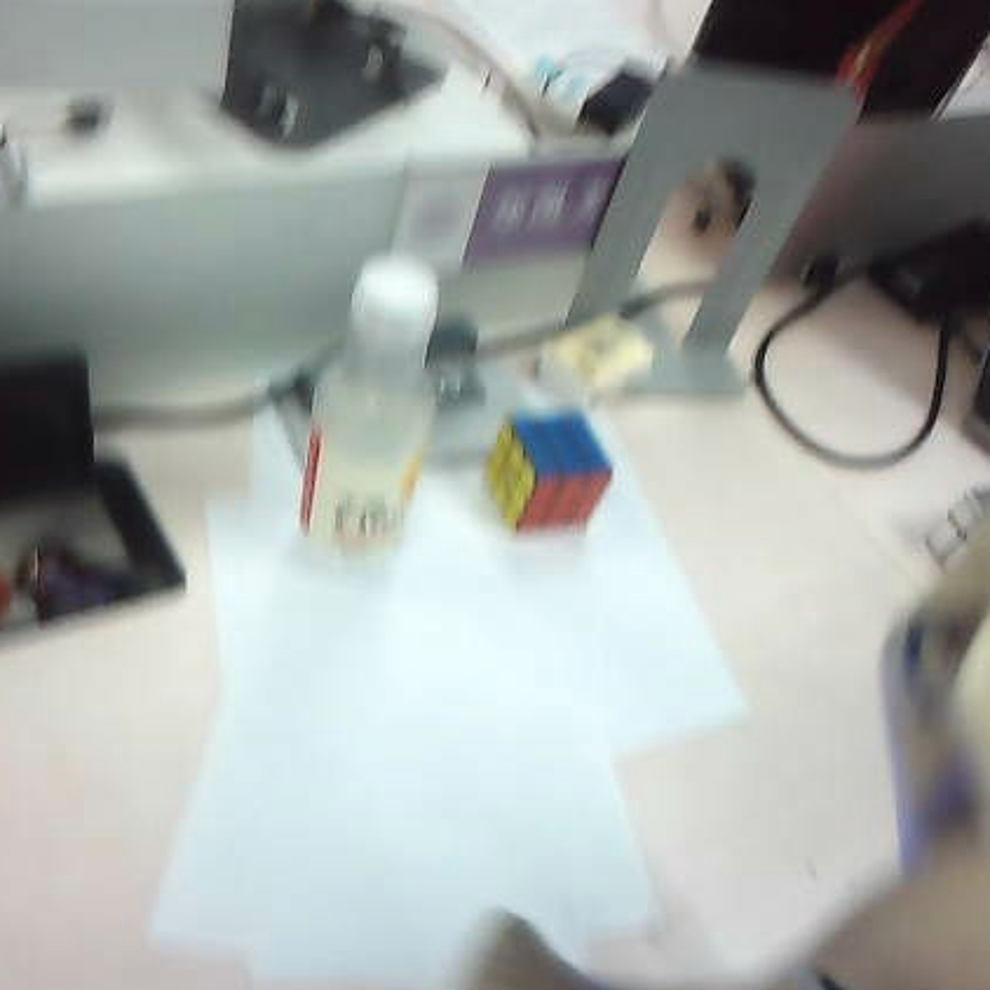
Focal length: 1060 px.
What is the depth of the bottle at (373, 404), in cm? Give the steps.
True size ≈ 6.0 cm
Opposite edges: (318, 391), (430, 418)
Size in pixels = √((430 − 318)² + (418 − 391)²) = 115 px
Depth = focal length × true size ÷ size in pixels = 1060 × 6.0 ÷ 115 = 55.3 cm
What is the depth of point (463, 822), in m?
0.56
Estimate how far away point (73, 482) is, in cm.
63.5
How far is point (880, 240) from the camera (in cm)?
101.5
